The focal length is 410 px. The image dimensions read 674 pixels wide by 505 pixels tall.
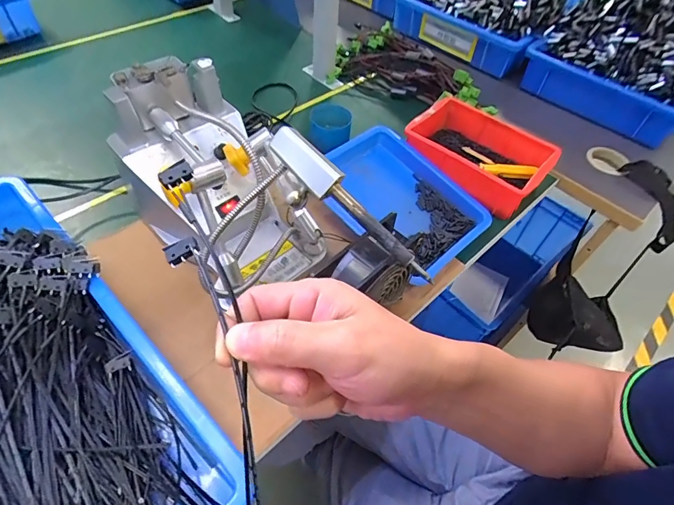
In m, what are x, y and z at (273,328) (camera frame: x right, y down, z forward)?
(-0.033, 0.039, 0.209)

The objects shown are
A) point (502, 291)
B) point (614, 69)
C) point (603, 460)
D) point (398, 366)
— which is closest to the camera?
point (398, 366)

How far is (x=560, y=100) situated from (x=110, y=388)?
34.06 inches

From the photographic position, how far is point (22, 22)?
744 millimetres

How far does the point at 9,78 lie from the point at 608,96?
1073mm

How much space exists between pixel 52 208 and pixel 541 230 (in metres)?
1.21

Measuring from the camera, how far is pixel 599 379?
346mm

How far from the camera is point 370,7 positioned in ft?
3.05

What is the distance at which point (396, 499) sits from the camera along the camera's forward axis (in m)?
0.54

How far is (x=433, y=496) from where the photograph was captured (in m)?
0.55

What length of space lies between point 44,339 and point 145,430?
0.373 ft

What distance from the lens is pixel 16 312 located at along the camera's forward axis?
331 mm

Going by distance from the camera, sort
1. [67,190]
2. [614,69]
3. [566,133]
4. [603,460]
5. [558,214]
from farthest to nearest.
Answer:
[558,214] → [566,133] → [614,69] → [67,190] → [603,460]

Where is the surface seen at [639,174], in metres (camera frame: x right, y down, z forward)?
(0.472, -0.122, 0.633)

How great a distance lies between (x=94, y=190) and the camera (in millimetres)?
556

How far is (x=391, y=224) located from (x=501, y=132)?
13.41 inches

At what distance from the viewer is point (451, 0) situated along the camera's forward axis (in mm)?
815

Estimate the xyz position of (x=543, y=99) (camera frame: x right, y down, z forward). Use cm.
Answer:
(40.0, -29.7, 78.4)

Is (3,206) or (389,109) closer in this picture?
(3,206)

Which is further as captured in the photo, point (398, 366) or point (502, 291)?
point (502, 291)

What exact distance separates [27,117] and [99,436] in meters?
0.56

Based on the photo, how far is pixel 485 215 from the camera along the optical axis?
0.54 metres

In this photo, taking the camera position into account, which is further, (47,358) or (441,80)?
(441,80)
